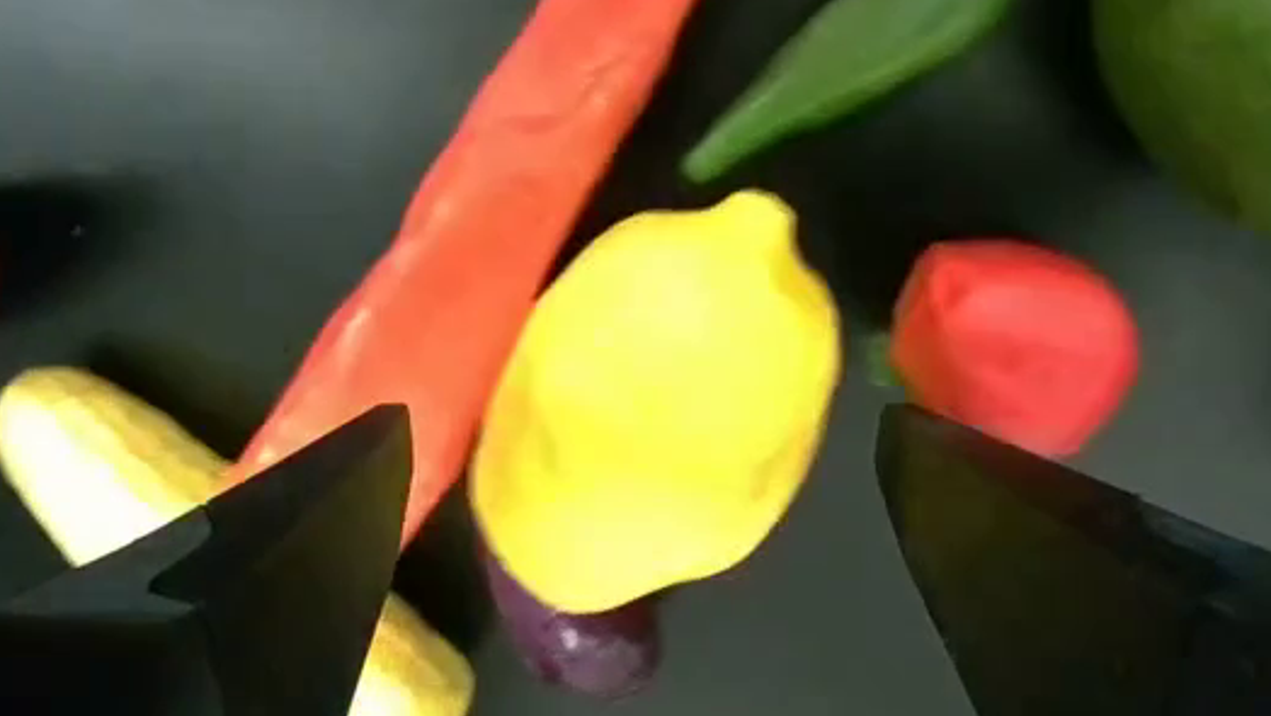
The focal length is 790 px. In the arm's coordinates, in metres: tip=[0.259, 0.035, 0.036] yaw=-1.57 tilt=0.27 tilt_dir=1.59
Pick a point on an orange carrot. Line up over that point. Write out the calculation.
Orange carrot: pixel (498, 195)
Where the gripper would land: (666, 451)
Error right in the image ≈ -0.031 m
Error up in the image ≈ 0.030 m
Image right, in the arm's axes = (cos(yaw), sin(yaw)) = (cos(-1.57), sin(-1.57)) = (0.001, -1.000)
Image up, in the arm's axes = (-sin(yaw), cos(yaw)) = (1.000, 0.001)
Move = error right × image right + error up × image up = -0.031 × (0.001, -1.000) + 0.030 × (1.000, 0.001) = (0.030, 0.031) m
Goal = tip + move = (0.259, 0.035) + (0.030, 0.031) = (0.289, 0.066) m
Distance to move = √(0.030² + 0.031²) = 0.043 m
Lined up already (within 0.02 m)? 0.043 ≥ 0.02, so no
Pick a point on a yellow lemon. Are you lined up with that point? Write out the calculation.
Yellow lemon: pixel (656, 404)
Where the gripper would land: (666, 451)
Error right in the image ≈ -0.002 m
Error up in the image ≈ 0.006 m
Image right, in the arm's axes = (cos(yaw), sin(yaw)) = (cos(-1.57), sin(-1.57)) = (0.001, -1.000)
Image up, in the arm's axes = (-sin(yaw), cos(yaw)) = (1.000, 0.001)
Move = error right × image right + error up × image up = -0.002 × (0.001, -1.000) + 0.006 × (1.000, 0.001) = (0.006, 0.002) m
Goal = tip + move = (0.259, 0.035) + (0.006, 0.002) = (0.265, 0.037) m
Distance to move = √(0.006² + 0.002²) = 0.006 m
Lined up (within 0.02 m)? 0.006 < 0.02, so yes
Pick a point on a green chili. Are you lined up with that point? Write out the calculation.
Green chili: pixel (876, 40)
Where the gripper would land: (666, 451)
Error right in the image ≈ 0.023 m
Error up in the image ≈ 0.053 m
Image right, in the arm's axes = (cos(yaw), sin(yaw)) = (cos(-1.57), sin(-1.57)) = (0.001, -1.000)
Image up, in the arm's axes = (-sin(yaw), cos(yaw)) = (1.000, 0.001)
Move = error right × image right + error up × image up = 0.023 × (0.001, -1.000) + 0.053 × (1.000, 0.001) = (0.053, -0.023) m
Goal = tip + move = (0.259, 0.035) + (0.053, -0.023) = (0.312, 0.012) m
Distance to move = √(0.053² + (-0.023)²) = 0.058 m
Lined up (within 0.02 m)? 0.058 ≥ 0.02, so no
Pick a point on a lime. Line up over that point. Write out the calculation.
Lime: pixel (1250, 40)
Where the gripper would land: (666, 451)
Error right in the image ≈ 0.061 m
Error up in the image ≈ 0.054 m
Image right, in the arm's axes = (cos(yaw), sin(yaw)) = (cos(-1.57), sin(-1.57)) = (0.001, -1.000)
Image up, in the arm's axes = (-sin(yaw), cos(yaw)) = (1.000, 0.001)
Move = error right × image right + error up × image up = 0.061 × (0.001, -1.000) + 0.054 × (1.000, 0.001) = (0.054, -0.061) m
Goal = tip + move = (0.259, 0.035) + (0.054, -0.061) = (0.313, -0.026) m
Distance to move = √(0.054² + (-0.061)²) = 0.081 m
Lined up already (within 0.02 m)? 0.081 ≥ 0.02, so no
